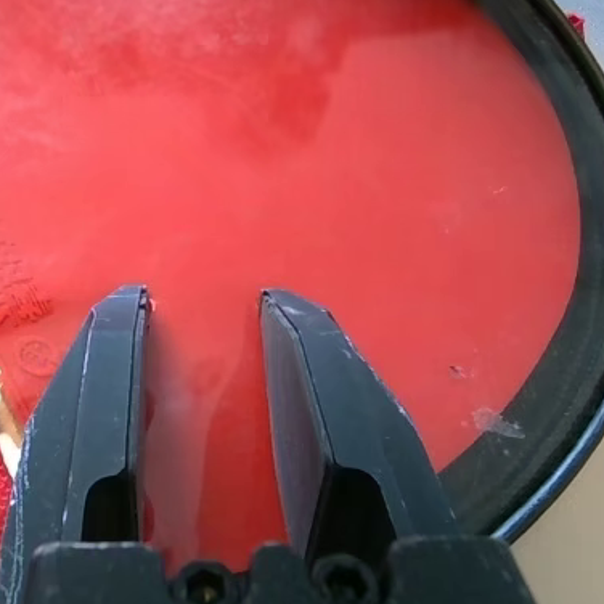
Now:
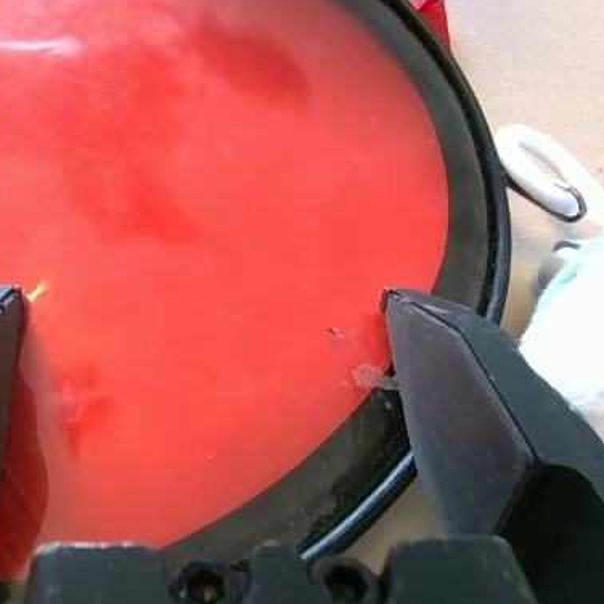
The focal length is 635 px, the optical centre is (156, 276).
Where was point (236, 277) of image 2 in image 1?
[354, 297]
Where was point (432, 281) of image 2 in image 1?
[554, 328]
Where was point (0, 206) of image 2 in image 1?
[123, 199]
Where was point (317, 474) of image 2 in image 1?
hidden
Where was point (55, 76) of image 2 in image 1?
[186, 70]
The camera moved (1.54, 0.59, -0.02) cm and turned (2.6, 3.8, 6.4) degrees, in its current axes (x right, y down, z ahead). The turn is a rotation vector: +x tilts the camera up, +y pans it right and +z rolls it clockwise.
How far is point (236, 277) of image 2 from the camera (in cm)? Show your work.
In image 1: (354, 297)
Lens distortion: small
Without the rotation = (354, 297) rotated by (-2.6, -3.8, -6.4) degrees = (312, 306)
Disparity in x = 312 − 236 = 76 px
Pixels from centre = 312 − 156 = 156 px
Depth = (focal length × move right − pixels from centre × move ahead) / disparity = (635 × 1.54 − 156 × (-0.02)) / 76 = (977.9 − (-3.12)) / 76 = 981.02 / 76 = 12.9 cm
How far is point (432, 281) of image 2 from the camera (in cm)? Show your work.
In image 1: (554, 328)
Lens distortion: small
Without the rotation = (554, 328) rotated by (-2.6, -3.8, -6.4) degrees = (503, 314)
Disparity in x = 503 − 432 = 71 px
Pixels from centre = 503 − 156 = 347 px
Depth = (focal length × move right − pixels from centre × move ahead) / disparity = (635 × 1.54 − 347 × (-0.02)) / 71 = (977.9 − (-6.94)) / 71 = 984.84 / 71 = 13.9 cm
